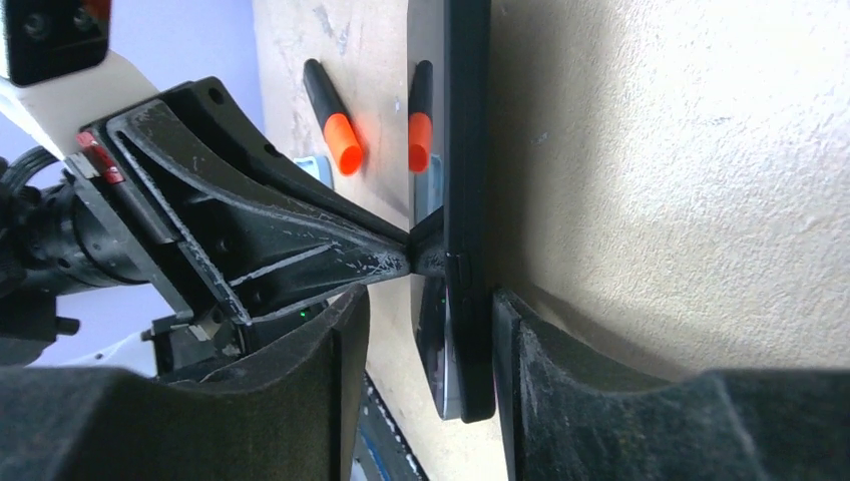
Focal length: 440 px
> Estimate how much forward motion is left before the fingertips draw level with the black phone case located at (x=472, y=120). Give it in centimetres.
2.2 centimeters
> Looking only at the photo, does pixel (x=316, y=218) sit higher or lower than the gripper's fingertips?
Higher
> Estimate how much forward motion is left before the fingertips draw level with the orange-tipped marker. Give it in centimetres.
16.6 centimeters
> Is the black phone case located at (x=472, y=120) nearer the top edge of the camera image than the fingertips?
Yes
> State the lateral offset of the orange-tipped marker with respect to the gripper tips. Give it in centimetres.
6.6 centimeters to the left
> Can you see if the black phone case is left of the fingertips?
No
